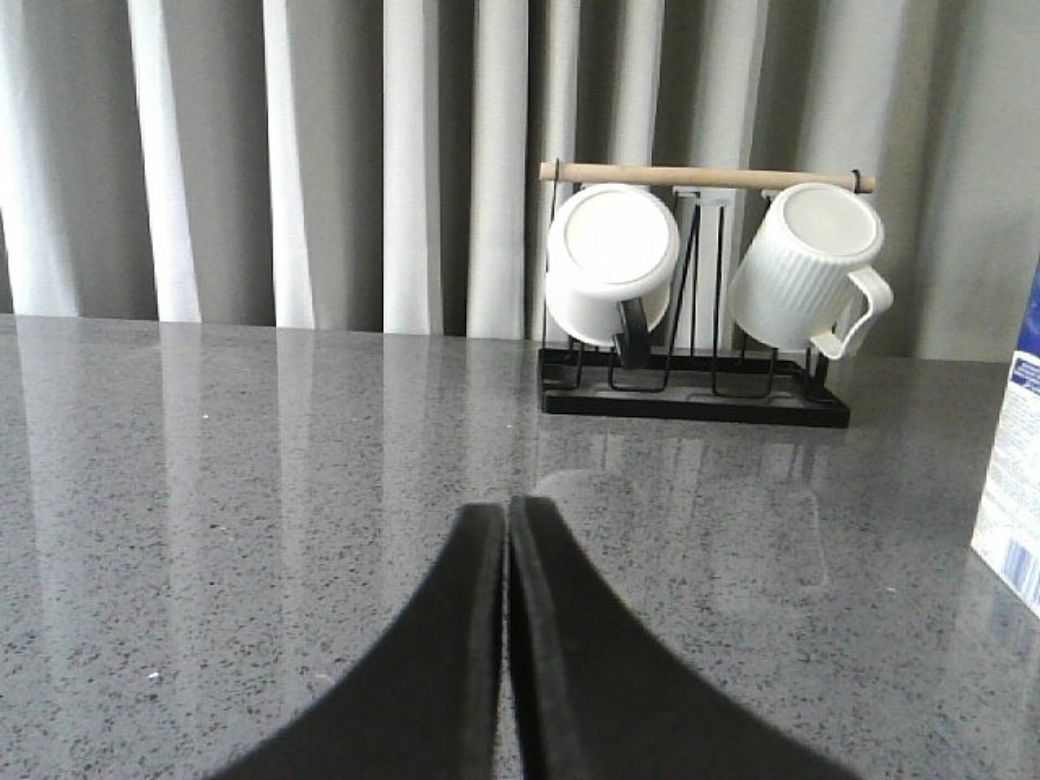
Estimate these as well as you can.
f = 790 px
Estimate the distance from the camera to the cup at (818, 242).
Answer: around 51.6 centimeters
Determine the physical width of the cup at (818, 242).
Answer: around 9.5 centimeters
